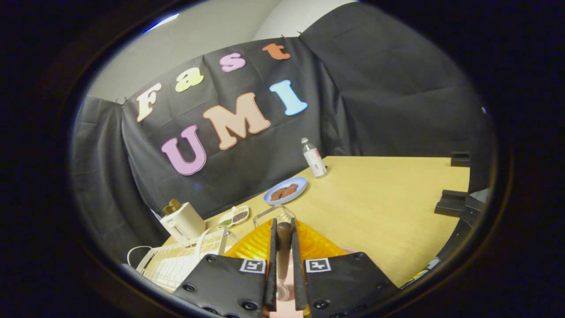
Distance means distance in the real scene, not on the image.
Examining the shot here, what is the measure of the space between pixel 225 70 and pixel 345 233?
1277 millimetres

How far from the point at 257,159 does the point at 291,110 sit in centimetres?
46.6

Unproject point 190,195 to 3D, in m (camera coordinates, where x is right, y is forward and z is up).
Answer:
(-0.633, 0.785, -0.232)

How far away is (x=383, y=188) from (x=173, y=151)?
1096 mm

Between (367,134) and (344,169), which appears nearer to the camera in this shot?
(344,169)

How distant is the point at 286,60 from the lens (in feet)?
3.109

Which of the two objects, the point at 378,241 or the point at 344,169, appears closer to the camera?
the point at 378,241

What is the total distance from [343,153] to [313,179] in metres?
0.525

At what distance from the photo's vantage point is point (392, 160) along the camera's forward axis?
0.426 meters

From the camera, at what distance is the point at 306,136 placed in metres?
0.979

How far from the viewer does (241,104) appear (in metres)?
0.866

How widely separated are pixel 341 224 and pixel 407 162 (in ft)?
1.078

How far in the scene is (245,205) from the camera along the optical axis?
674 mm

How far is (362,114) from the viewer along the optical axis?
93.8 centimetres

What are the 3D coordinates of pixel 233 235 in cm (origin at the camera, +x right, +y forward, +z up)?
(-13.9, 32.2, -21.3)

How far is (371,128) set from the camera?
36.38 inches

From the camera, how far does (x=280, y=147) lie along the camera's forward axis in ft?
3.149

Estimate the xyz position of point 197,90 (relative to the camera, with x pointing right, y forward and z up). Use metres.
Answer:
(-0.636, 0.752, 0.606)

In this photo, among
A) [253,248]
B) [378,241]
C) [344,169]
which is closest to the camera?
[253,248]

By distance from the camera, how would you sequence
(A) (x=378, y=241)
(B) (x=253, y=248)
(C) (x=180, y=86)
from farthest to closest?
(C) (x=180, y=86) > (A) (x=378, y=241) > (B) (x=253, y=248)

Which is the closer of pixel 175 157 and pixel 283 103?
pixel 175 157

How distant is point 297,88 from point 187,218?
1.172 metres

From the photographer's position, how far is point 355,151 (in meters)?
1.043
